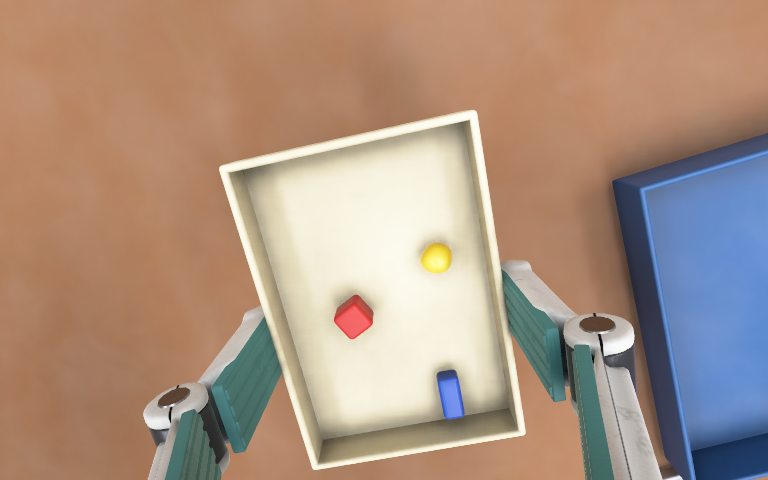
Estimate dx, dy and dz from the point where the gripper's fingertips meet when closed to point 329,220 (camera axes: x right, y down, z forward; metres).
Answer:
(-0.023, -0.041, 0.002)

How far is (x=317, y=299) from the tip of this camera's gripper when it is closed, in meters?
0.032

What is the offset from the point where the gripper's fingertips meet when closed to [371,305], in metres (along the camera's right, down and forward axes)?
(-0.007, -0.007, 0.011)

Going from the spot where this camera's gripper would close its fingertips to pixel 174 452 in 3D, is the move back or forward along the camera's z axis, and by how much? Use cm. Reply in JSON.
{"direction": "back", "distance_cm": 6.6}

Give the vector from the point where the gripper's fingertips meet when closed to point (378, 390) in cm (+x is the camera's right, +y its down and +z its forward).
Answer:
(-0.4, 3.2, 2.2)

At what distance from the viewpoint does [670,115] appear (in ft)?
0.723

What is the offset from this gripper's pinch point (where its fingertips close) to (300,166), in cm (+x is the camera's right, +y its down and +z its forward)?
(-3.3, -6.1, -0.4)

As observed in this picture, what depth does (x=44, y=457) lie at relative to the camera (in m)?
0.283

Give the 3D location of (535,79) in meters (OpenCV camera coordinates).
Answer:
(0.075, -0.079, 0.217)

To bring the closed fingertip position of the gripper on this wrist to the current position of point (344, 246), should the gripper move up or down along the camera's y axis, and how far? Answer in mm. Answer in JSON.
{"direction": "up", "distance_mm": 31}

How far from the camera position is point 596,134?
0.733ft

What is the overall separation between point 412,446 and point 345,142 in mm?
126

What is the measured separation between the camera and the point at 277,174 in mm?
166

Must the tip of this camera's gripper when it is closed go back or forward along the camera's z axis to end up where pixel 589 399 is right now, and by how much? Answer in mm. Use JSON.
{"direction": "back", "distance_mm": 77}

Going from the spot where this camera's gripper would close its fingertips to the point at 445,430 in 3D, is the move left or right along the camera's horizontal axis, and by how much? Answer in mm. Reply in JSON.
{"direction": "right", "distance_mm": 24}

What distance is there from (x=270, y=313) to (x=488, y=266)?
0.085m

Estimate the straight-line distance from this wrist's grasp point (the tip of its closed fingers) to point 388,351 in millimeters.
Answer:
21

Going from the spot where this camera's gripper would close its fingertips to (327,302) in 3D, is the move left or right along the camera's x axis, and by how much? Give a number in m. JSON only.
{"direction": "left", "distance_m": 0.025}

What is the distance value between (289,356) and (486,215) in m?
0.095

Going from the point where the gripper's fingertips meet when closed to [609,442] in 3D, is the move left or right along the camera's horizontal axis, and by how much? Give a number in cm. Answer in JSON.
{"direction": "right", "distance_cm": 3.9}
